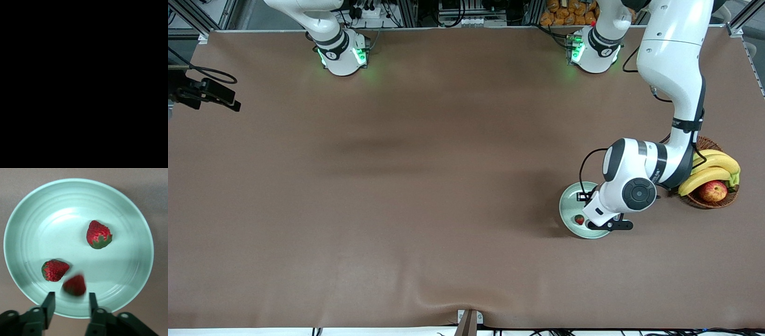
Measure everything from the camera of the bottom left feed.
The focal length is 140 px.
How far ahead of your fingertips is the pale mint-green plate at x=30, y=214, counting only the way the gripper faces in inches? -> 0.8 inches in the pointing direction.
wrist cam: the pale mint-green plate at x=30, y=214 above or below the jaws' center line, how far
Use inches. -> It's 4.4 inches up.
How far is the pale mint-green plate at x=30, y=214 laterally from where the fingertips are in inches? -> Close to 2.2 inches left.
